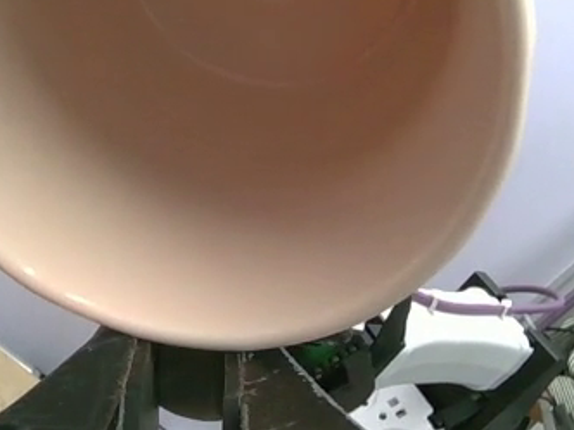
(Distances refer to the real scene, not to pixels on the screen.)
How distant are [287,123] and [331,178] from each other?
0.025 m

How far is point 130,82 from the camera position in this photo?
0.468 feet

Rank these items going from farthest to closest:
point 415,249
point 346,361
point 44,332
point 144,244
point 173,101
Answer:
point 44,332 > point 346,361 > point 173,101 > point 144,244 > point 415,249

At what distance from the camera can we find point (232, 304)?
109mm

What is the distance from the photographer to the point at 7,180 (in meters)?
0.108

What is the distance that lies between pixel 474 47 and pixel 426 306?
14.55 inches

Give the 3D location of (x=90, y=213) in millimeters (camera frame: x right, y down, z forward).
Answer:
(-35, 0, 118)

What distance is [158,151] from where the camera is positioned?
13.8 cm

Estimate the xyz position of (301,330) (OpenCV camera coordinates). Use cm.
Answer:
(0.2, 1.7, 10.0)

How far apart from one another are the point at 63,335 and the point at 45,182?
2.323 ft

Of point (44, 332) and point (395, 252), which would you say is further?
point (44, 332)

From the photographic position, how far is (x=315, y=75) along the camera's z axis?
6.17 inches

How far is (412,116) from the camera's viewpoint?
119mm

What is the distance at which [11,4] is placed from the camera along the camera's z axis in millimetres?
114

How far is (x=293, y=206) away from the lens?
12.7 centimetres

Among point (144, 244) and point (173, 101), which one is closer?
point (144, 244)

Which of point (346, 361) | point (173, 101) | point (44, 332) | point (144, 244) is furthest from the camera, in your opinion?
point (44, 332)

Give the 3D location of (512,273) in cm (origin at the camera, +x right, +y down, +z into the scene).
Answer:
(25.5, 6.6, 78.9)

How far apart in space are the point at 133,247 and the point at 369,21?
2.85 inches

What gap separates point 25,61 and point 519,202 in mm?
710

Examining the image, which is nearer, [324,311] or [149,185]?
[324,311]

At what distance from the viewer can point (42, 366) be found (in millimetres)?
782
